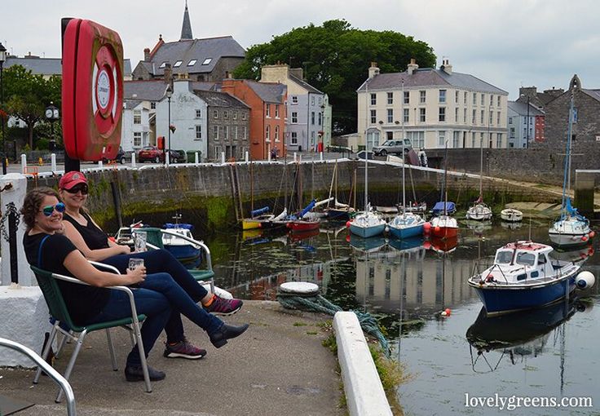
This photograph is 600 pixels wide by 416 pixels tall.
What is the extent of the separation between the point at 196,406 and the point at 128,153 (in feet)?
139

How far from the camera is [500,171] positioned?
49969 millimetres

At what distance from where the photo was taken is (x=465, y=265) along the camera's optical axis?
25.8 meters

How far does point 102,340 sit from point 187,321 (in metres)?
0.92

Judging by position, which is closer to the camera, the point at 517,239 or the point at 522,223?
the point at 517,239

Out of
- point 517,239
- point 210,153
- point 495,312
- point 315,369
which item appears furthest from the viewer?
point 210,153

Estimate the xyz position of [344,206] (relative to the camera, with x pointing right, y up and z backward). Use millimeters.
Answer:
(2552, 70, -41156)

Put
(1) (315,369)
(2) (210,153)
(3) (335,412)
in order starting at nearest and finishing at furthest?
(3) (335,412), (1) (315,369), (2) (210,153)

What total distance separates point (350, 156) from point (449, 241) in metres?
17.3

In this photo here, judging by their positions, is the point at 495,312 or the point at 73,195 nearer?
the point at 73,195

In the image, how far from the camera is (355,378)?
4543mm

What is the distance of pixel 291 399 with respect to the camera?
474 cm

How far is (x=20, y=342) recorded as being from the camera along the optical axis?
5035mm

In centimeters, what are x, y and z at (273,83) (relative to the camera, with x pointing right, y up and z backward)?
(-222, 1041, -6000)

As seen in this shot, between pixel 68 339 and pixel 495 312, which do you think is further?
pixel 495 312

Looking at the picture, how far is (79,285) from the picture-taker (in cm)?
444

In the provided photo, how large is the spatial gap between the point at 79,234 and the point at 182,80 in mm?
47628

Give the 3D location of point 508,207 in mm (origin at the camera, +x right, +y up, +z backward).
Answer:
(12816, 25, -44094)

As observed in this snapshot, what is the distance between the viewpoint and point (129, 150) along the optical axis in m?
49.4

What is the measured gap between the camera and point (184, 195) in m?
32.3

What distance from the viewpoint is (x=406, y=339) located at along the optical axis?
15.0m

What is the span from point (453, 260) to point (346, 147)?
39.6 meters

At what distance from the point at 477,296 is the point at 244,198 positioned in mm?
18642
